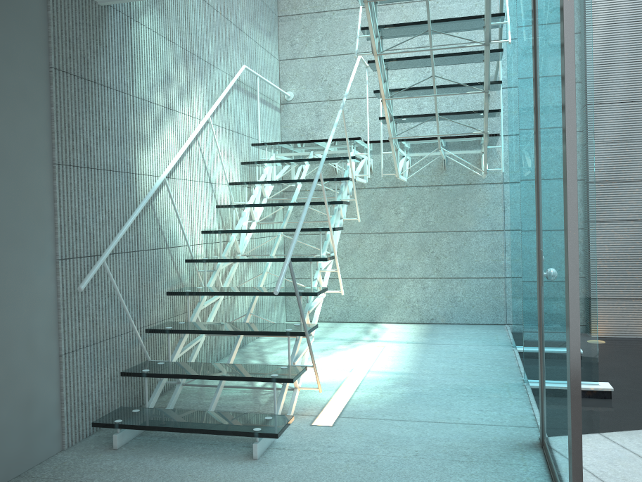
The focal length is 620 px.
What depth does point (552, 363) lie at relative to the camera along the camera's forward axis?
221cm

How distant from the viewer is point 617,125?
4.93 metres

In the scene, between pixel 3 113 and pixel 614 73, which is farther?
pixel 614 73

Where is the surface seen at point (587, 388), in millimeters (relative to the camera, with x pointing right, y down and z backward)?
(1440, 794, -3400)

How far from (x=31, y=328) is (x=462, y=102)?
13.3ft

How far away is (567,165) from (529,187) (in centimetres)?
126

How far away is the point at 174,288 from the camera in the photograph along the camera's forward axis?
3641 mm

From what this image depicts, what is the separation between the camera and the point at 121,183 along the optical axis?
10.2 feet

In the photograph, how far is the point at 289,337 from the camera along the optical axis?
9.75 ft

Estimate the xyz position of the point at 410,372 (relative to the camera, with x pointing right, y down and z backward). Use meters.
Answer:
(0.54, 0.80, -3.82)

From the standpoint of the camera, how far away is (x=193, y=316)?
133 inches

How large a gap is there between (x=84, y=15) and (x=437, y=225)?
11.4ft

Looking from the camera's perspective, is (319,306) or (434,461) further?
(319,306)

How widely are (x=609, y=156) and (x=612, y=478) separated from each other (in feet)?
11.0

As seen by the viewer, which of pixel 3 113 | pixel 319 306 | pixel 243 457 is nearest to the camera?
pixel 3 113

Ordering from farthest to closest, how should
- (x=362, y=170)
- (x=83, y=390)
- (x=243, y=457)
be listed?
(x=362, y=170), (x=83, y=390), (x=243, y=457)

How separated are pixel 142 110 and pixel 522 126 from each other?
2003 mm

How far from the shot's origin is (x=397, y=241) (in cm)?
555

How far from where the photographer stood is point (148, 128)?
3.36 m

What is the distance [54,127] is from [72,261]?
0.58 m

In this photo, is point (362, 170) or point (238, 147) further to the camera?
point (362, 170)

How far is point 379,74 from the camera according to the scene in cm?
374

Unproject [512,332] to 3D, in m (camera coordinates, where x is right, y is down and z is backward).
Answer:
(1.35, 0.64, -4.41)
